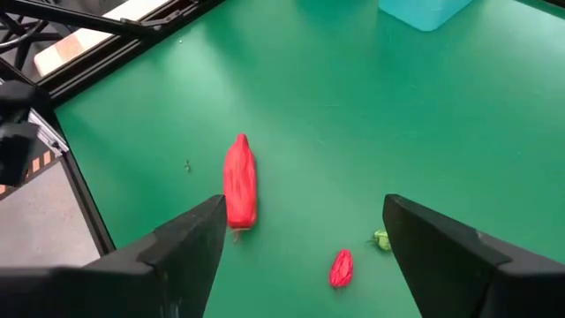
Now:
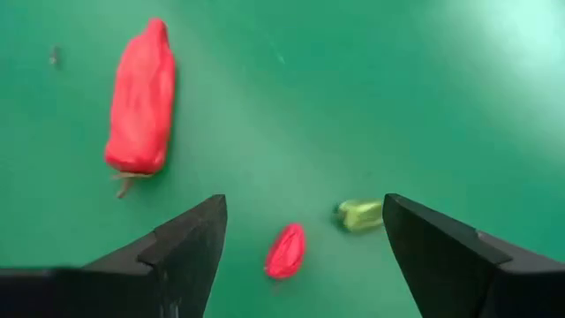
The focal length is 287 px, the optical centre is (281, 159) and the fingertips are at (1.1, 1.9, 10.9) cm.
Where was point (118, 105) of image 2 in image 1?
[227, 190]
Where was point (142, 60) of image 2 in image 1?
[236, 160]
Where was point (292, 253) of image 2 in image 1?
[344, 269]
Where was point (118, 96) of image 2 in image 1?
[227, 184]
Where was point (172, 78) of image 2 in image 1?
[254, 167]
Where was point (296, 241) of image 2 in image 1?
[346, 260]
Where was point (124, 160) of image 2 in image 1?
[235, 220]
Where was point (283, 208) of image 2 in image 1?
[336, 240]
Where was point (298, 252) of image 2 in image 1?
[348, 268]
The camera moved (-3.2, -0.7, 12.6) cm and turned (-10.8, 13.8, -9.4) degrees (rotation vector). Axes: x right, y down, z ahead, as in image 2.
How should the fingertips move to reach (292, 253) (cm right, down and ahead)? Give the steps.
Match in image 1: (344, 269)
Lens distortion: small
Corrected for the turn = (344, 269) rotated by (10.8, -13.8, 9.4) degrees = (259, 212)
Disparity in y = 212 - 253 = -41 px
Pixels from centre = 212 - 159 = 53 px
Depth = (focal length * move down - pixels from centre * move ahead) / disparity = (287 * (-0.7) - 53 * 12.6) / (-41) = (-200.9 - 667.8) / (-41) = -868.7 / (-41) = 21.2 cm
Right of the camera = (x - centre x) * depth / focal length = (292 - 281) * 21.2 / 287 = 0.8 cm
Down from the camera = (y - centre y) * depth / focal length = (253 - 159) * 21.2 / 287 = 6.9 cm
From the fingertips = (right, down, depth) - fingertips = (0.8, 6.9, 21.2) - (1.1, 1.9, 10.9) = (-0.3, 5.0, 10.3) cm
Between the fingers? no
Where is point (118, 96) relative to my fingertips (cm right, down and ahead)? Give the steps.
Match in image 1: (227, 184)
Lens distortion: small
Corrected for the turn = (227, 184) rotated by (10.8, -13.8, 9.4) degrees = (151, 114)
Disparity in x = 151 - 118 = 33 px
Pixels from centre = 151 - 281 = -130 px
Depth = (focal length * move right - pixels from centre * move ahead) / disparity = (287 * (-3.2) - (-130) * 12.6) / 33 = (-918.4 - (-1638)) / 33 = 719.6 / 33 = 21.8 cm
Right of the camera = (x - centre x) * depth / focal length = (118 - 281) * 21.8 / 287 = -12.4 cm
Down from the camera = (y - centre y) * depth / focal length = (96 - 159) * 21.8 / 287 = -4.8 cm
From the fingertips = (right, down, depth) - fingertips = (-12.4, -4.8, 21.8) - (1.1, 1.9, 10.9) = (-13.5, -6.7, 10.9) cm
Between the fingers? no
